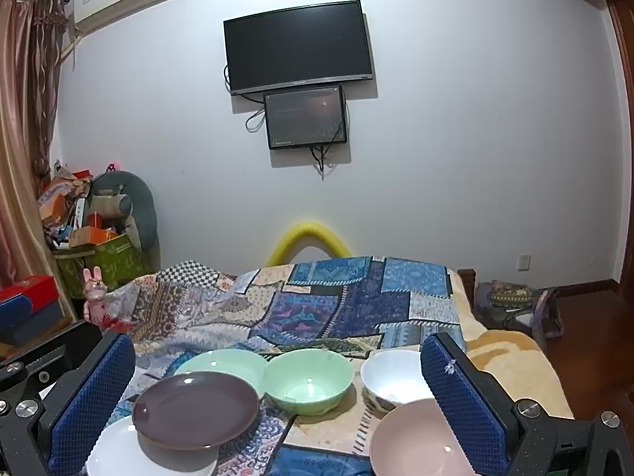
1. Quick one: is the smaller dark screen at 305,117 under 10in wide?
no
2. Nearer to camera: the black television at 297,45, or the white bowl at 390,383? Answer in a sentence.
In the depth comparison of the black television at 297,45 and the white bowl at 390,383, the closer one is the white bowl.
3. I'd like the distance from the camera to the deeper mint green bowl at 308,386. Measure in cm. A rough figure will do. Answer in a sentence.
The z-distance from the camera to the deeper mint green bowl at 308,386 is 53cm.
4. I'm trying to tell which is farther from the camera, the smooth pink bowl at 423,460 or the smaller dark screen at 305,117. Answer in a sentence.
Measured from the camera, the farther of the smooth pink bowl at 423,460 and the smaller dark screen at 305,117 is the smaller dark screen.
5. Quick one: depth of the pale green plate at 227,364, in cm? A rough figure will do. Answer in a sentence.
The pale green plate at 227,364 appears at a camera distance of 62cm.
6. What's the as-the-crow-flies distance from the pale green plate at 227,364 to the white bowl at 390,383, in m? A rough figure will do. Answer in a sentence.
The Euclidean distance from the pale green plate at 227,364 to the white bowl at 390,383 measures 0.31m.
